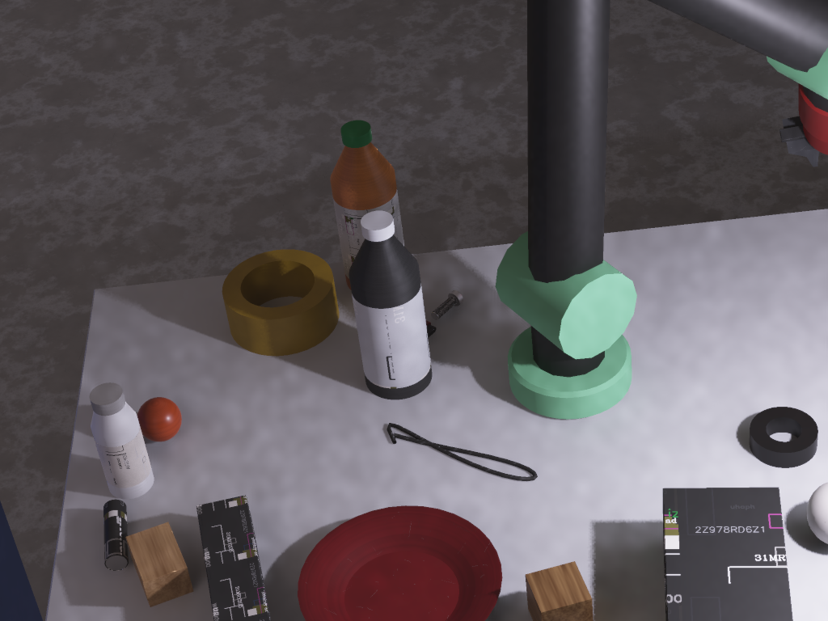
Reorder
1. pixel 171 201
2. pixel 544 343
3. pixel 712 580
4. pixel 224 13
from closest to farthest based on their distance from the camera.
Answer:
pixel 712 580
pixel 544 343
pixel 171 201
pixel 224 13

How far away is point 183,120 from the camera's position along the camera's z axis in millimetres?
3539

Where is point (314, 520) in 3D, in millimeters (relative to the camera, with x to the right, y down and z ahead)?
(-90, 190, 1578)

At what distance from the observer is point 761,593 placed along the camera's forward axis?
54.21 inches

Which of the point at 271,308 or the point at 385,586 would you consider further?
the point at 271,308

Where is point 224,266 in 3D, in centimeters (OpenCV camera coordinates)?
(-34.2, -8.0, 315.0)

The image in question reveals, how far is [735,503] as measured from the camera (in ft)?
4.771

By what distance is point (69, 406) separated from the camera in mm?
2896

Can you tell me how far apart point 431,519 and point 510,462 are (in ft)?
0.355

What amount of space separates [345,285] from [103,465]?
35.8cm

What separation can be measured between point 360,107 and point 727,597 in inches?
88.82

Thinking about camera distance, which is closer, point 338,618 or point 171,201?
point 338,618

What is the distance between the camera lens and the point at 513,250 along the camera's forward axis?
1614mm

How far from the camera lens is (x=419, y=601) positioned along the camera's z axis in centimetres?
148.6

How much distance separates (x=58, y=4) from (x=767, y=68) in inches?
63.25

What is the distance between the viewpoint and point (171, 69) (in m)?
3.701

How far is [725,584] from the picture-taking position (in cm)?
138.8

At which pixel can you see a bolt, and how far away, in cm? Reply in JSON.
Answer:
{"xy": [447, 304], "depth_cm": 177.9}
